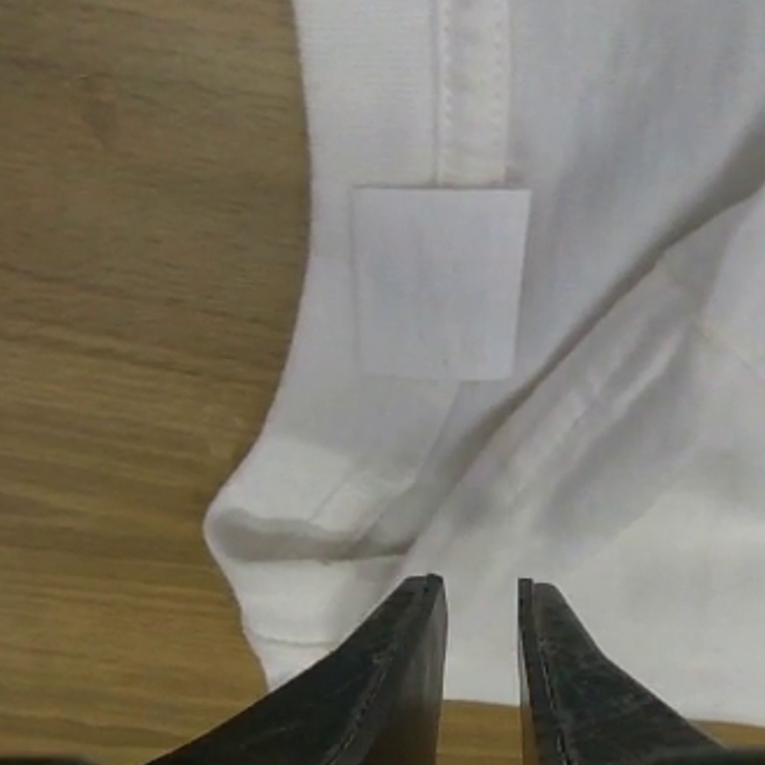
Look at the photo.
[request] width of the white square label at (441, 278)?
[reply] 0.027 metres
